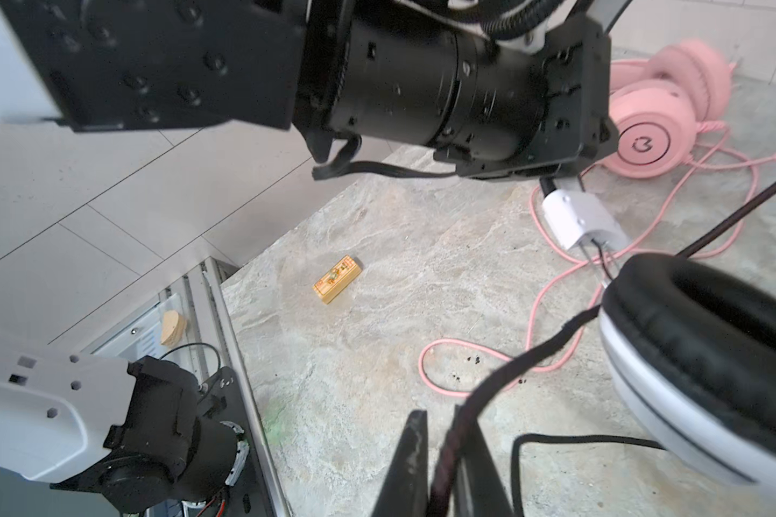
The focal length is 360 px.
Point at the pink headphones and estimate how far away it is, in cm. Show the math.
Position in the image: (670, 91)
Opposite edges: (660, 173), (674, 45)
Size in pixels = √((674 - 660)² + (173 - 45)²) = 129 px
True size ≈ 13.8 cm
Depth = focal length × true size / size in pixels = 360 × 13.8 / 129 = 38.5 cm
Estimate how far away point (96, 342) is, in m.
0.546
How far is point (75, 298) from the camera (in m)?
0.511
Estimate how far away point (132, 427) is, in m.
0.259
